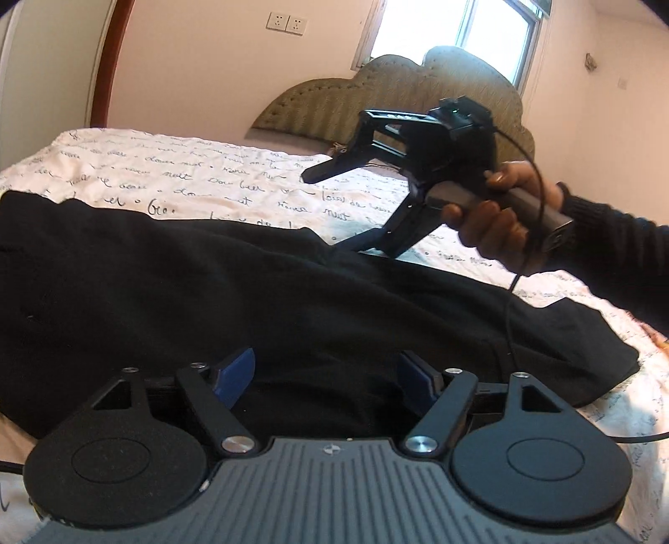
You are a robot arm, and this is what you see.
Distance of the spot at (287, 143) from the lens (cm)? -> Close to 136.3 cm.
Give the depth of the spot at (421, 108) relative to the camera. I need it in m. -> Looks like 1.373 m.
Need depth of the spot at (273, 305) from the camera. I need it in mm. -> It's about 187 mm away.
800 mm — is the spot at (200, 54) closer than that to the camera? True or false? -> False.
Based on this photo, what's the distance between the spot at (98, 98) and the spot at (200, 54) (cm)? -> About 51.9 cm, straight-line.
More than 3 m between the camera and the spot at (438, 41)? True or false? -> False.
